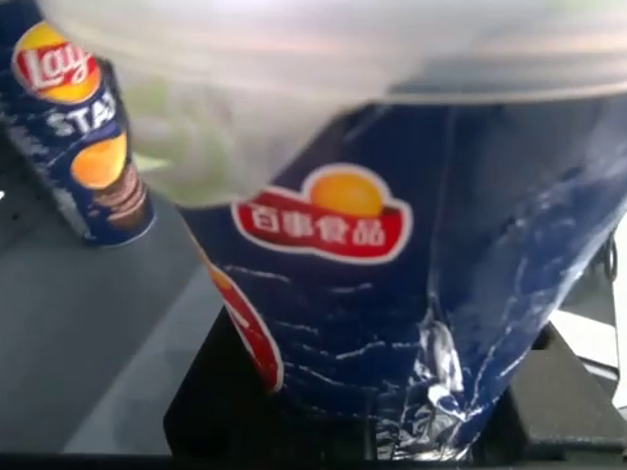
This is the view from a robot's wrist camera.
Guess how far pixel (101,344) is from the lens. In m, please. roughly 0.314 m
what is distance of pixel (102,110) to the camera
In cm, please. roughly 30.2 cm
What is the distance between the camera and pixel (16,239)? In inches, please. roughly 14.6 in
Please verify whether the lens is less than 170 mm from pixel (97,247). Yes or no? no
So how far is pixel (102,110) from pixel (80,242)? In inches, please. roughly 5.0 in
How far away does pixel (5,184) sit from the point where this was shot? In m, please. roughly 0.350 m
